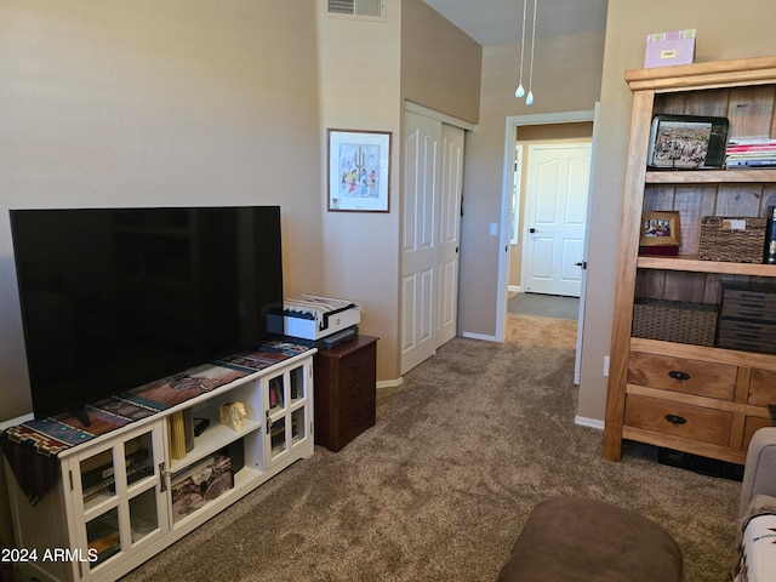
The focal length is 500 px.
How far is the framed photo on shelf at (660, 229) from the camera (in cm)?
273.4
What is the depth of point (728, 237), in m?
2.443
